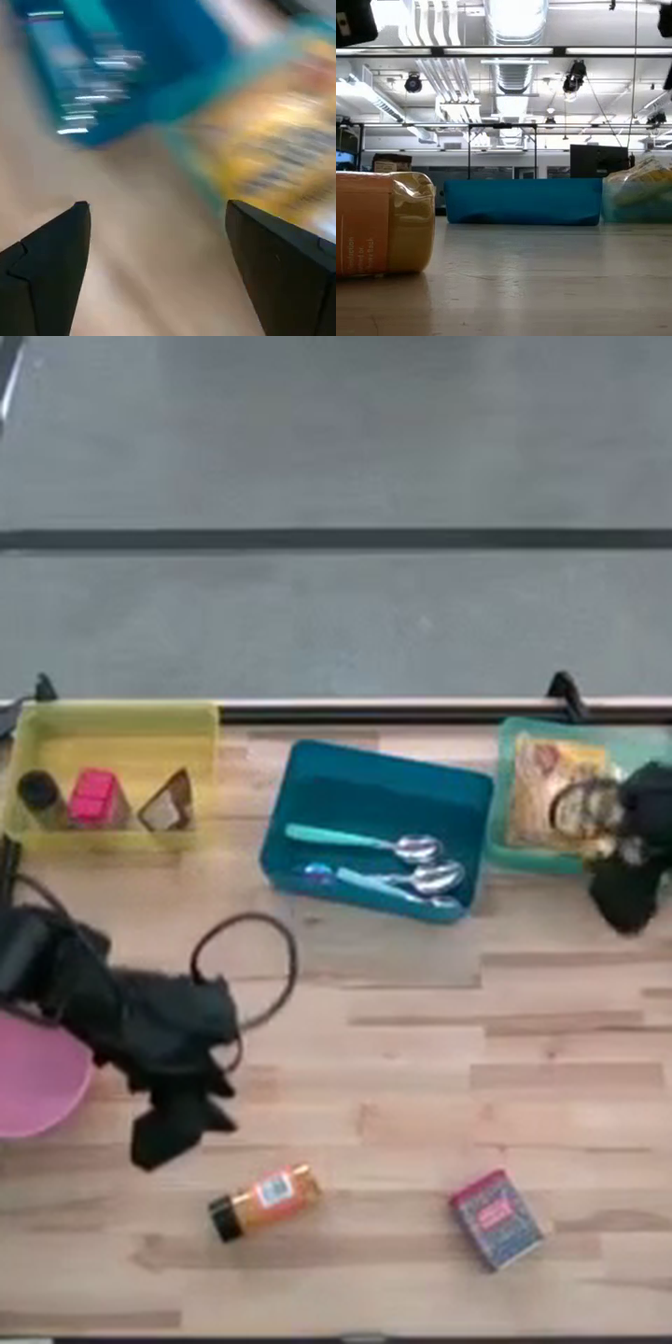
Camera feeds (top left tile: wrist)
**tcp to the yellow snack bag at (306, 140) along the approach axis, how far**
4 in

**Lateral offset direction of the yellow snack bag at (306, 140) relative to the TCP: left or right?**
right

